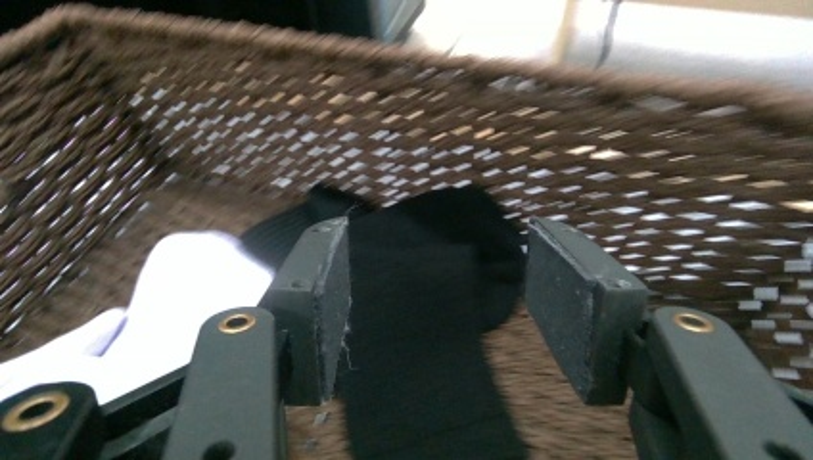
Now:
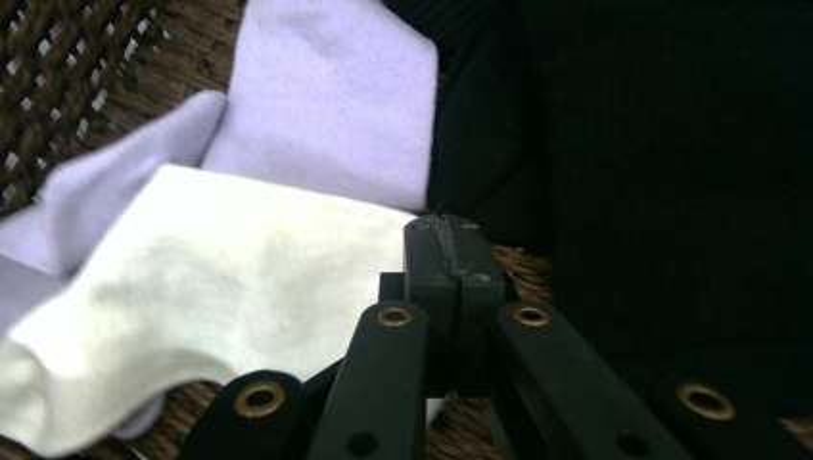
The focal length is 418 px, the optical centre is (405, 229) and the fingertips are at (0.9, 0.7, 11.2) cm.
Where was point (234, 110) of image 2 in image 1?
[130, 321]
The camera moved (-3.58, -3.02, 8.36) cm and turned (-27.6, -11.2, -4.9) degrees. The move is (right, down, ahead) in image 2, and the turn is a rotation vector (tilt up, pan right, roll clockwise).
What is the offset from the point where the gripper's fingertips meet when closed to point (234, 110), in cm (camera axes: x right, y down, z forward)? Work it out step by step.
Same point in image 1: (130, 321)
Lens distortion: small, but the shift is too small to rely on once the turn is undone
Estimated depth ≈ 15.5 cm
Right of the camera = (x - centre x) * depth / focal length = (234 - 405) * 15.5 / 418 = -6.3 cm
Down from the camera = (y - centre y) * depth / focal length = (110 - 229) * 15.5 / 418 = -4.4 cm
Offset = (right, down, depth) - fingertips = (-6.3, -4.4, 15.5) - (0.9, 0.7, 11.2) = (-7.2, -5.1, 4.3) cm
Would closing now pinch that exact spot? no
